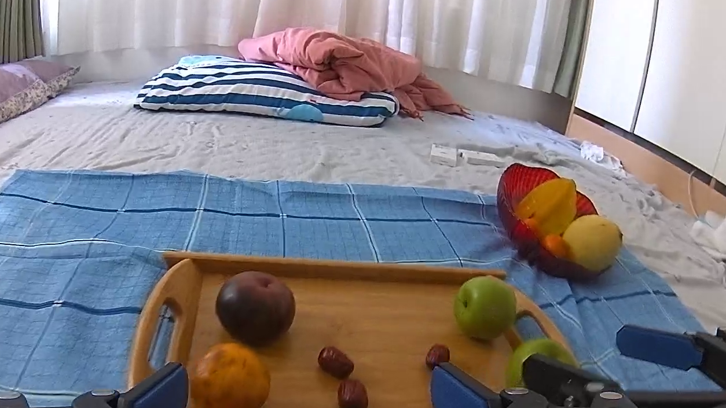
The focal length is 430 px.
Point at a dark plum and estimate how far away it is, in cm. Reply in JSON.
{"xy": [255, 308], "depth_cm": 33.9}
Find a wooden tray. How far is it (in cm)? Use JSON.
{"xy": [396, 315], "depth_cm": 41.1}
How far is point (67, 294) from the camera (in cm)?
37.3
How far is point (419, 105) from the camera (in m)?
1.442
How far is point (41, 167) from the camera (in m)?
0.681
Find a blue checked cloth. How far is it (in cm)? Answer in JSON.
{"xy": [72, 257], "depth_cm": 42.5}
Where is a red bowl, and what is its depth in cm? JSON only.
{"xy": [517, 211], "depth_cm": 58.8}
